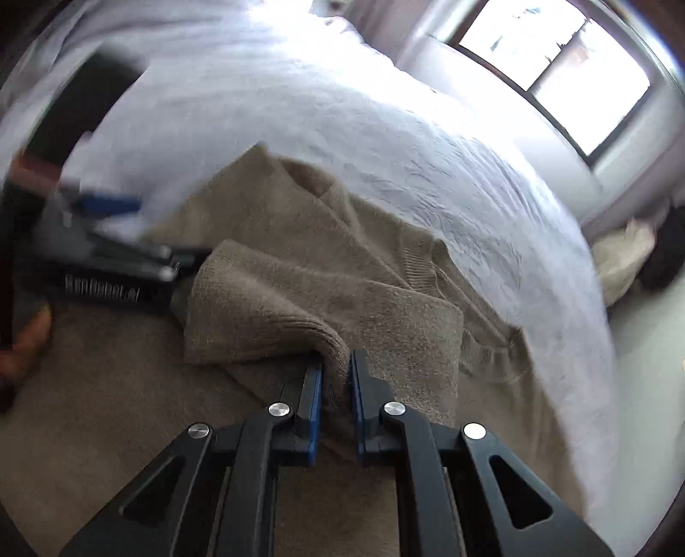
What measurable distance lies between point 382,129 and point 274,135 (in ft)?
0.654

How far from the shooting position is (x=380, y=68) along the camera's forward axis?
2.649ft

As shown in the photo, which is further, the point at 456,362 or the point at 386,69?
the point at 386,69

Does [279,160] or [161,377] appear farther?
[279,160]

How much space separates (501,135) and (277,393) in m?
1.866

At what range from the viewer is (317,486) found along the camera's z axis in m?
0.103

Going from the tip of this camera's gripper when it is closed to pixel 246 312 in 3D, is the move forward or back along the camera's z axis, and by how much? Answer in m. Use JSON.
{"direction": "back", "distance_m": 0.022}

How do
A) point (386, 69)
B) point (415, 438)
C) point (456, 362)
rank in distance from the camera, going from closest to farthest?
point (415, 438)
point (456, 362)
point (386, 69)

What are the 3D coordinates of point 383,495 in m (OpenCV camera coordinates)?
(0.026, 0.108, 0.109)

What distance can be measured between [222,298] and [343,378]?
0.062 meters

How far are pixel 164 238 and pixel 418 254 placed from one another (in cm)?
19.1

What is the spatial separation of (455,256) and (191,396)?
0.254m

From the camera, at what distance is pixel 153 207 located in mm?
160

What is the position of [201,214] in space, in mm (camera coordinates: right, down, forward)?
(-89, -52, 154)

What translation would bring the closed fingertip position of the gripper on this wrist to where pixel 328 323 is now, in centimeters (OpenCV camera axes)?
(-0.5, -2.2, 0.1)

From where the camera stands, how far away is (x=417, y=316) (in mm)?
141

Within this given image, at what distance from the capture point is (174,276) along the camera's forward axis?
10.6 cm

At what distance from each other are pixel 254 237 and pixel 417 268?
0.413 feet

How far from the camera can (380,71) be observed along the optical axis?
0.757 m

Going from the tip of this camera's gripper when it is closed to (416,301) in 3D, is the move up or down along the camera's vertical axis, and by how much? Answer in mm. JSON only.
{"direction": "up", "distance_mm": 32}

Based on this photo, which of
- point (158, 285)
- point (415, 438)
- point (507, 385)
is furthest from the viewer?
point (507, 385)

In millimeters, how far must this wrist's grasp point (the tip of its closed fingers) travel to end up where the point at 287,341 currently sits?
35

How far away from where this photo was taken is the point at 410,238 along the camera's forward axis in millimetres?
216

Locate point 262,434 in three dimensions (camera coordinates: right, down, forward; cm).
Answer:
(-2.0, 3.8, 6.3)

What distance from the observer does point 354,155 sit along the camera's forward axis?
11.42 inches

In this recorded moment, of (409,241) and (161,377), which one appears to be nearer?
(161,377)

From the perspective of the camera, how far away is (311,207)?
7.24 inches
